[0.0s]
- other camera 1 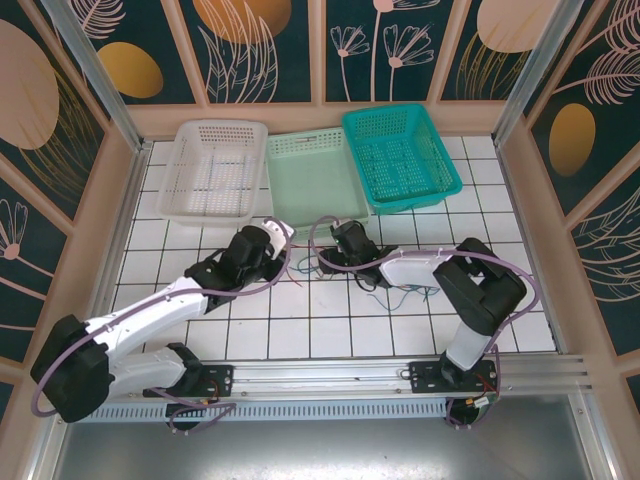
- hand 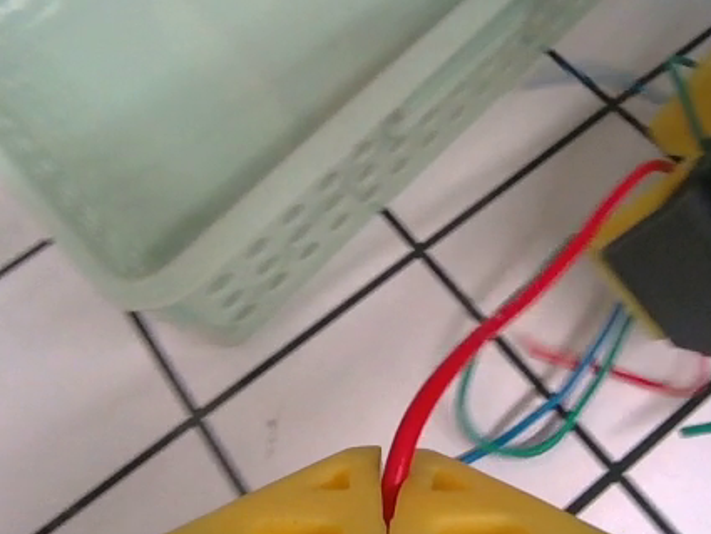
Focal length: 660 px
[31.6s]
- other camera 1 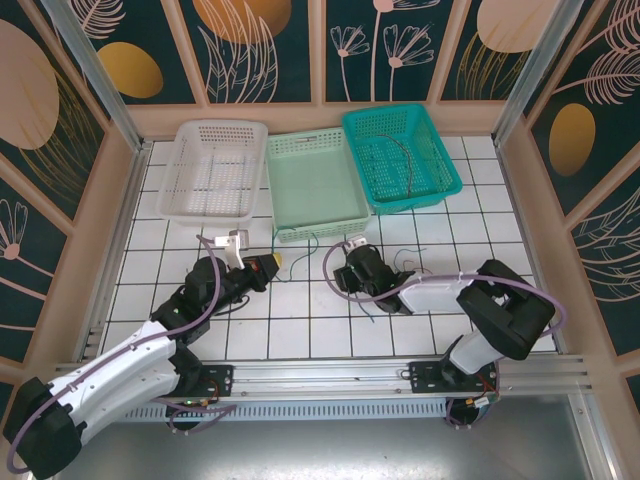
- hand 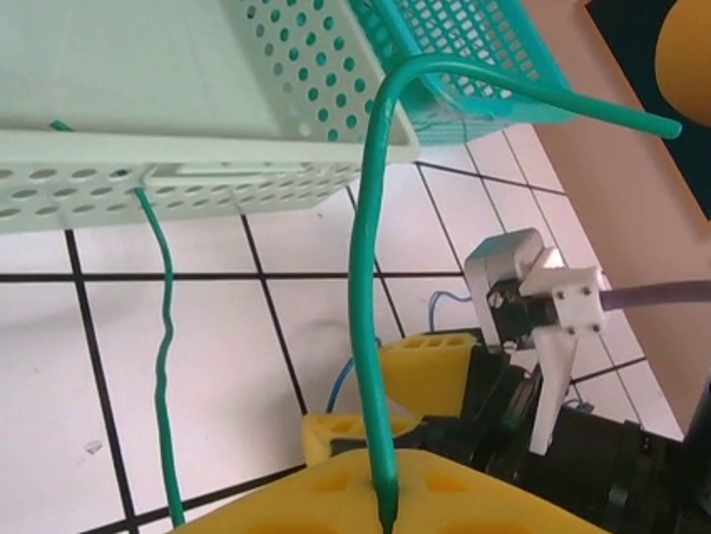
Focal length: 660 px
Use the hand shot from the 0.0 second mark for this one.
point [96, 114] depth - 29.0 cm.
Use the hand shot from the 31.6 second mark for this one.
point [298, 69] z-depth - 40.3 cm.
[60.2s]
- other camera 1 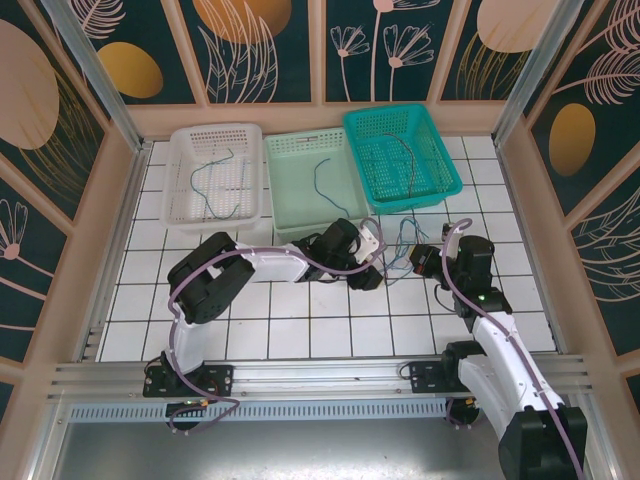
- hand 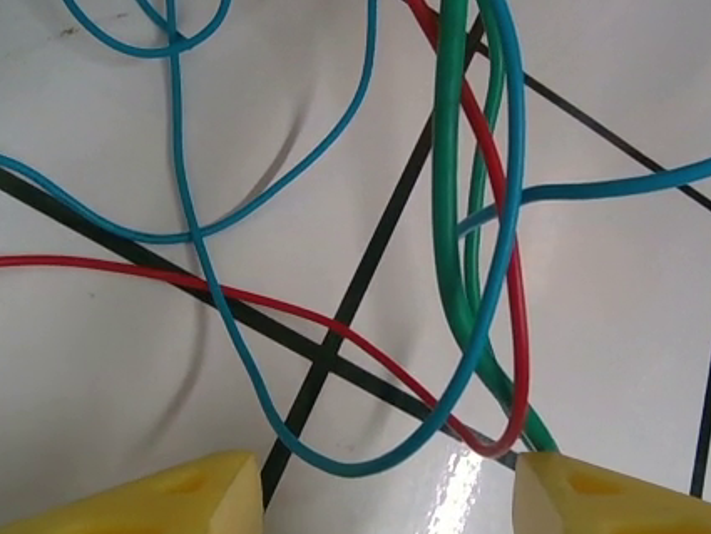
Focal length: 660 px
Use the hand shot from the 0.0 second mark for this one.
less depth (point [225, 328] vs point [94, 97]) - Point [225, 328].
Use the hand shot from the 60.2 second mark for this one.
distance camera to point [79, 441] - 11.8 cm.
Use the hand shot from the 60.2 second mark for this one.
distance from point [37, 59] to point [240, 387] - 7.9 cm.
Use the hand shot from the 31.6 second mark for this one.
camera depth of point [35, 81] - 30.5 cm.
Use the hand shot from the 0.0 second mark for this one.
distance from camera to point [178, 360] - 24.4 cm.
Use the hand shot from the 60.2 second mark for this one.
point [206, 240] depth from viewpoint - 13.7 cm.
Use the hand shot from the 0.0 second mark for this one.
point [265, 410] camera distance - 23.3 cm.
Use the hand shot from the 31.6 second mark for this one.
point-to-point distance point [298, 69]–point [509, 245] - 20.7 cm.
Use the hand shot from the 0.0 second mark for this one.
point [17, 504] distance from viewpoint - 23.3 cm.
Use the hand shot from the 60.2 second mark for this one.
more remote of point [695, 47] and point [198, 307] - Point [695, 47].
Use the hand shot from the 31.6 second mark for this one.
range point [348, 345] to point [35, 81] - 20.6 cm.
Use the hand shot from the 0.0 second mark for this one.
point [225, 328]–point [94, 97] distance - 14.1 cm.
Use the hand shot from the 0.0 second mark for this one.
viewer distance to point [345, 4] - 29.6 cm.
